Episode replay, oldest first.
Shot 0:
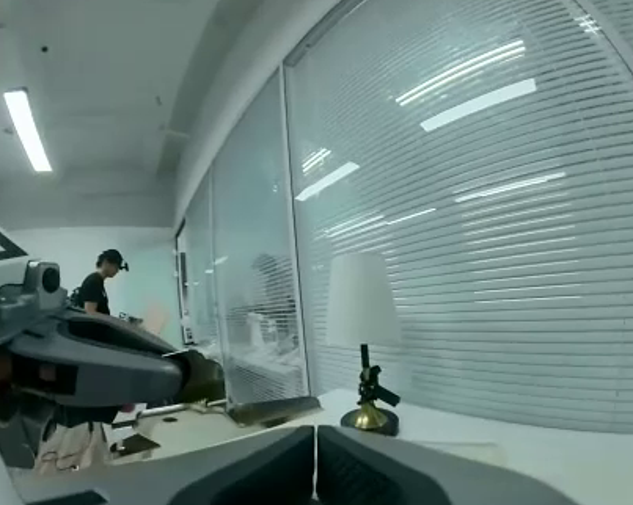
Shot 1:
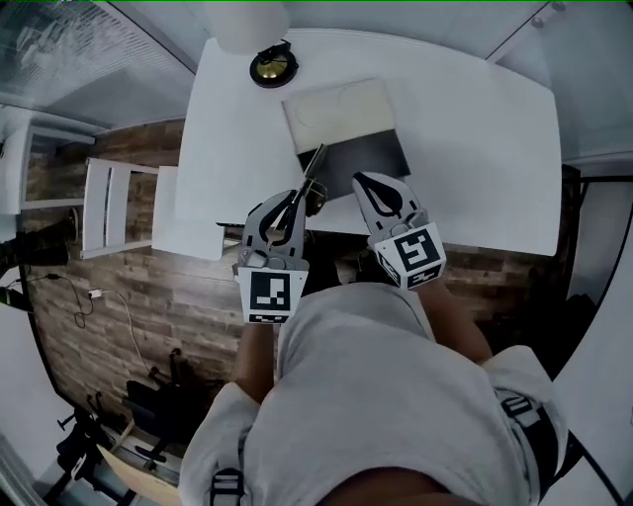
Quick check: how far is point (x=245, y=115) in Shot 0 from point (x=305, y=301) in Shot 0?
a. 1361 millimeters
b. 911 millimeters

a

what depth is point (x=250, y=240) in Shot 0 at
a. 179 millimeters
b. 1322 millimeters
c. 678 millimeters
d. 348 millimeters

b

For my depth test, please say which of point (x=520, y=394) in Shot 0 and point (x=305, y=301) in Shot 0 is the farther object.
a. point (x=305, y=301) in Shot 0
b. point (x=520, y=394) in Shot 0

a

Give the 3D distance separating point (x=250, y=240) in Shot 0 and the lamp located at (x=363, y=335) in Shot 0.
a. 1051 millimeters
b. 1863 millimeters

a

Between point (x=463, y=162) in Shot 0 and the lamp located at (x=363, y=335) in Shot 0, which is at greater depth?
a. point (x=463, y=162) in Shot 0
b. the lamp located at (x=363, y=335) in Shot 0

a

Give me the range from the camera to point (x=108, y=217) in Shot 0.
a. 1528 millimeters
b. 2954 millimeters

b

